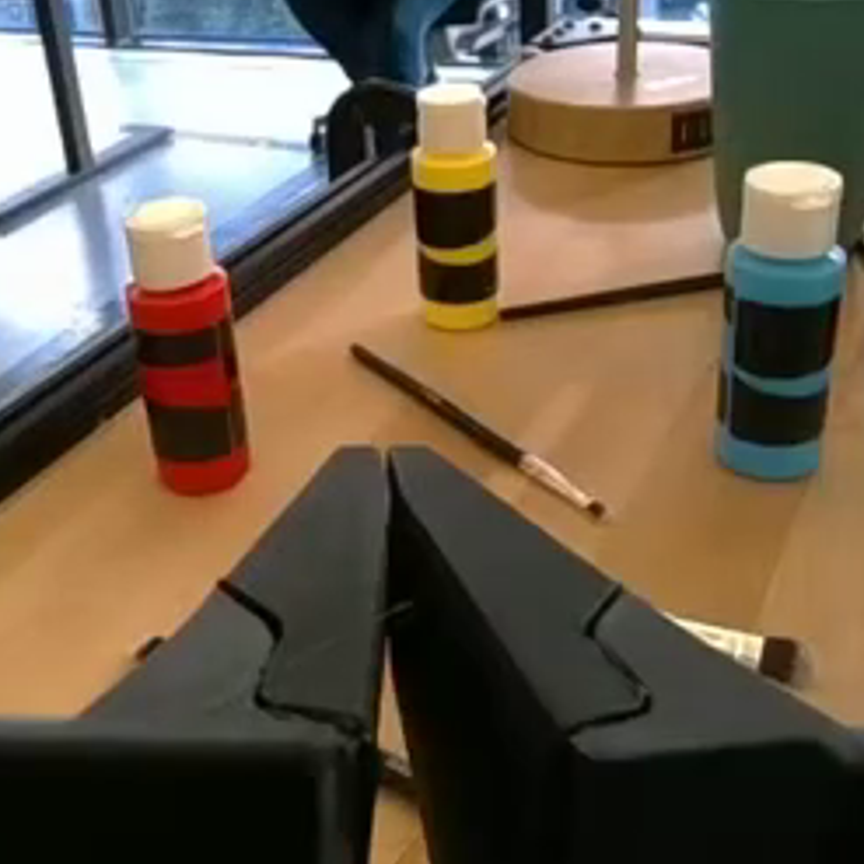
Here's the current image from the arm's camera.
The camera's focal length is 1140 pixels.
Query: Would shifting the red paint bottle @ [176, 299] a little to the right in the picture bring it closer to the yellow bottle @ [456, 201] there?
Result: yes
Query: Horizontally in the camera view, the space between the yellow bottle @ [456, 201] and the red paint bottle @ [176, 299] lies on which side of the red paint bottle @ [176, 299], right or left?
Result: right
